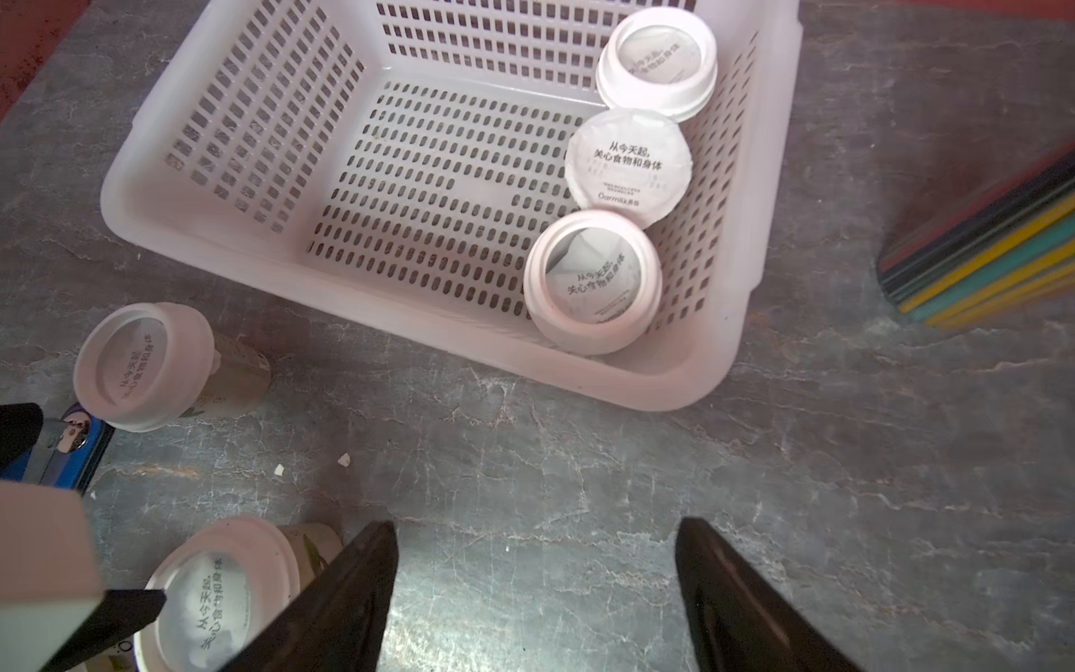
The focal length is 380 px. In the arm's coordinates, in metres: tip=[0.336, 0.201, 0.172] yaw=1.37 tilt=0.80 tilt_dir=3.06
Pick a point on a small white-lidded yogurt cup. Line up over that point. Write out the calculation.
Small white-lidded yogurt cup: pixel (658, 54)
Going straight down, the gripper lands at: (561, 497)
Offset right in the picture ≈ 0.069 m
Offset up in the picture ≈ 0.248 m
Picture right, in the arm's axes = (cos(yaw), sin(yaw)) = (cos(1.37), sin(1.37)) = (0.199, 0.980)
Picture up, in the arm's axes = (-sin(yaw), cos(yaw)) = (-0.980, 0.199)
Move = offset right · picture right + offset up · picture up = 0.069 · (0.199, 0.980) + 0.248 · (-0.980, 0.199) = (-0.229, 0.117) m
Target = tip + move = (0.336, 0.201) + (-0.229, 0.117) = (0.107, 0.318) m
Distance to move = √((-0.229)² + 0.117²) = 0.257 m
Lined up before moving (within 0.02 m)? 0.257 ≥ 0.02, so no
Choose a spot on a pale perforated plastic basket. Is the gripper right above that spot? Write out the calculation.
Pale perforated plastic basket: pixel (337, 164)
Going straight down, the gripper lands at: (561, 497)
Offset right in the picture ≈ -0.188 m
Offset up in the picture ≈ 0.246 m
Picture right, in the arm's axes = (cos(yaw), sin(yaw)) = (cos(1.37), sin(1.37)) = (0.199, 0.980)
Picture up, in the arm's axes = (-sin(yaw), cos(yaw)) = (-0.980, 0.199)
Move = offset right · picture right + offset up · picture up = -0.188 · (0.199, 0.980) + 0.246 · (-0.980, 0.199) = (-0.278, -0.135) m
Target = tip + move = (0.336, 0.201) + (-0.278, -0.135) = (0.058, 0.066) m
Distance to move = √((-0.278)² + (-0.135)²) = 0.309 m
Lined up (within 0.02 m)? 0.309 ≥ 0.02, so no
